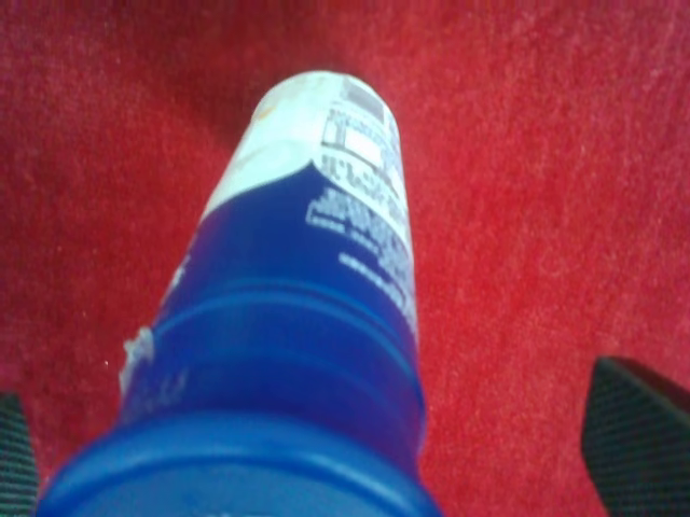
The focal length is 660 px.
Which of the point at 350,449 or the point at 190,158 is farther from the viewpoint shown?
the point at 190,158

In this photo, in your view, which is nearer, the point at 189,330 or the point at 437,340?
the point at 189,330

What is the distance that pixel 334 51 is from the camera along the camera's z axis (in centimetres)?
22.3

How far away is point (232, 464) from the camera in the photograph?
2.81 inches

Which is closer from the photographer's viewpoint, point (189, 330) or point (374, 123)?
point (189, 330)

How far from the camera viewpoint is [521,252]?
10.13 inches

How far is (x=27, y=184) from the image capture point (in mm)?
250

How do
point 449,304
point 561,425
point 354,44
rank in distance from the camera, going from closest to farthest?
point 354,44 → point 449,304 → point 561,425

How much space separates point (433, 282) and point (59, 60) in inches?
6.20

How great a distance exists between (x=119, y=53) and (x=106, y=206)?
0.190 ft

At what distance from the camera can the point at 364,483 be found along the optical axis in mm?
73

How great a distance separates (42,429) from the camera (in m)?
0.31

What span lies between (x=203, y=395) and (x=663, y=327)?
0.24 meters

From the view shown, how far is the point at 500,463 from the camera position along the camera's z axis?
12.26 inches

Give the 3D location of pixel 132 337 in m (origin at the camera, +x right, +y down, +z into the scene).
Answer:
(-0.093, 0.028, 0.282)

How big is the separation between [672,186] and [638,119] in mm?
30

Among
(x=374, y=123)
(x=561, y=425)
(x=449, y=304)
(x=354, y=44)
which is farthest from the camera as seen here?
(x=561, y=425)

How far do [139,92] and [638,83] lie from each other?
0.17m

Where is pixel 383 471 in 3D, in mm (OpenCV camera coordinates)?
(4, 23, 76)

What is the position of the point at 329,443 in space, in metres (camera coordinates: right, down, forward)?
(-0.002, 0.019, 0.074)

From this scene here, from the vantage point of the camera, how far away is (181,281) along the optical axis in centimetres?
11.1

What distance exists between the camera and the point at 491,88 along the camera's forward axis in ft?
0.75
